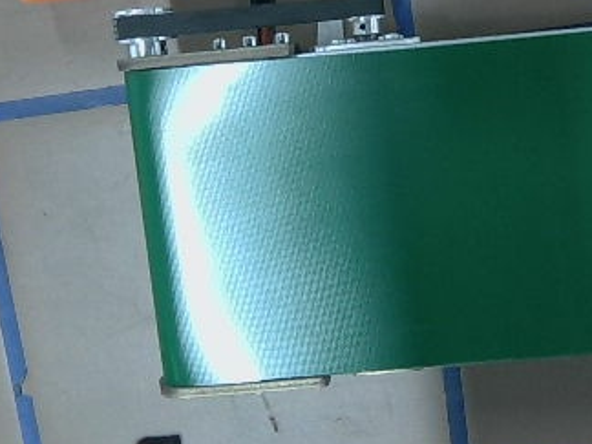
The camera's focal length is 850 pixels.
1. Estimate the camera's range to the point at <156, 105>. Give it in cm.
38.1 centimeters
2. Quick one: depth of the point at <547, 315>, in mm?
383 millimeters
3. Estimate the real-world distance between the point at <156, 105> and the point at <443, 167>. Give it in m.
0.131 meters
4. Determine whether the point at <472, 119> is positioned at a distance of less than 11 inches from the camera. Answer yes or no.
No
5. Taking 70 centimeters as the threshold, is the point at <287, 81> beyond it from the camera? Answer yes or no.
No
